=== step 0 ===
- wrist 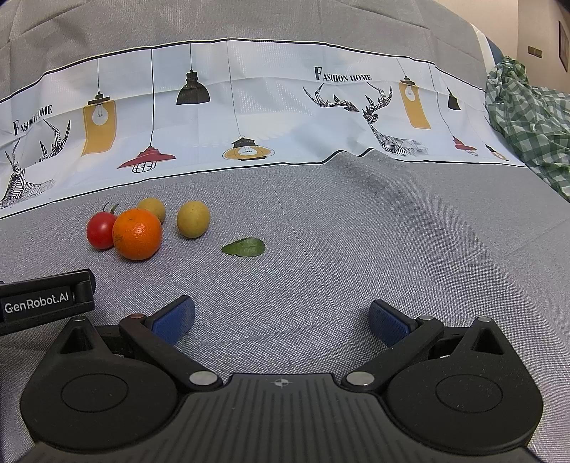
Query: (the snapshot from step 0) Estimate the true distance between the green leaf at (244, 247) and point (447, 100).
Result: 642 mm
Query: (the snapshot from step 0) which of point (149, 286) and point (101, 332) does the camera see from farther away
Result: point (149, 286)
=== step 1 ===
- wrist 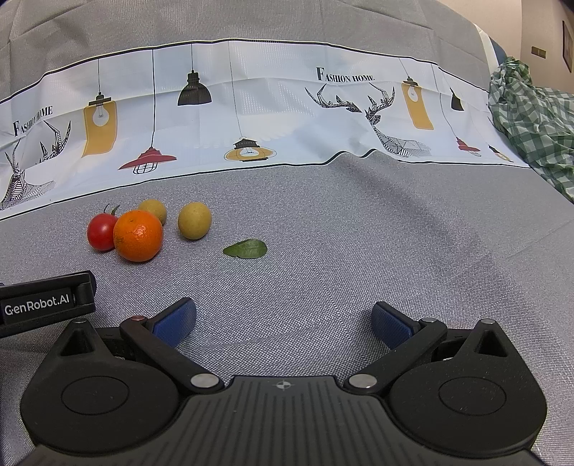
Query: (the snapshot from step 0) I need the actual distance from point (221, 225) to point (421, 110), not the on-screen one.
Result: 517 mm
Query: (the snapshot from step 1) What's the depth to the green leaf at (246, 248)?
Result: 194 mm
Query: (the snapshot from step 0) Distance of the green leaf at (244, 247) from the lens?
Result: 193 mm
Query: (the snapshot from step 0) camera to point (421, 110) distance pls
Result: 477 mm
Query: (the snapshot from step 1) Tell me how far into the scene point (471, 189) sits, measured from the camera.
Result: 304 mm
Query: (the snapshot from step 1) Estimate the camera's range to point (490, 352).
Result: 66 mm
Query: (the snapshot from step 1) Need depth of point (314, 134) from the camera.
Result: 380 mm
